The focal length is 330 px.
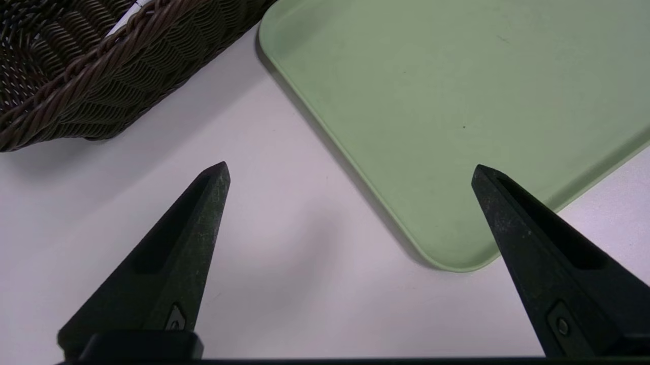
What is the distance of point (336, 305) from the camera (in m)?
0.24

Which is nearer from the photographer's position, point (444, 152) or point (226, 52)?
point (444, 152)

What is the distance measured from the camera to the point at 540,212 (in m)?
0.09

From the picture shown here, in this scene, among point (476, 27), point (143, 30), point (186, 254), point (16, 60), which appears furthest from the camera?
point (16, 60)

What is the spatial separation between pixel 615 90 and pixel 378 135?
0.18 m

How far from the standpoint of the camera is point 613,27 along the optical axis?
250mm

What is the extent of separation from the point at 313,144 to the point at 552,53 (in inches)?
7.92

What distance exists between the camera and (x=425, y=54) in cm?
26.8

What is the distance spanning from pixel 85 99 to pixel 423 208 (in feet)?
0.80

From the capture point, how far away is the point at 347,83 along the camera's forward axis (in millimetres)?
273

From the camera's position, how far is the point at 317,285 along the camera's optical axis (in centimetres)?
25.0

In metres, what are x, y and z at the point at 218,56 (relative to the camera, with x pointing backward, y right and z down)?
(-0.298, -0.097, -0.117)

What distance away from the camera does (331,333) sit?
24.3 cm

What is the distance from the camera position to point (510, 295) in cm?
23.0

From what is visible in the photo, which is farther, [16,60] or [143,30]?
[16,60]

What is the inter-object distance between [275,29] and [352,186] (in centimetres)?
15.7

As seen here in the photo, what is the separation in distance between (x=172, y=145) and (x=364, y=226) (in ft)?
0.59

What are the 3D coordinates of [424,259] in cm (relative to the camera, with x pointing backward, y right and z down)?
(-24.2, 7.4, 5.6)

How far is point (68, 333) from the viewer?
62 mm

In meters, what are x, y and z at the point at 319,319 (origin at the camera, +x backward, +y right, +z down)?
(-0.245, -0.004, 0.101)

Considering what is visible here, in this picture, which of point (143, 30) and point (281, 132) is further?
point (281, 132)

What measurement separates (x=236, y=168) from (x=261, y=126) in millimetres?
42

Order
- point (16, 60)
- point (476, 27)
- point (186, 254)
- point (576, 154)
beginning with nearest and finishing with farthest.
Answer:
point (186, 254) < point (576, 154) < point (476, 27) < point (16, 60)
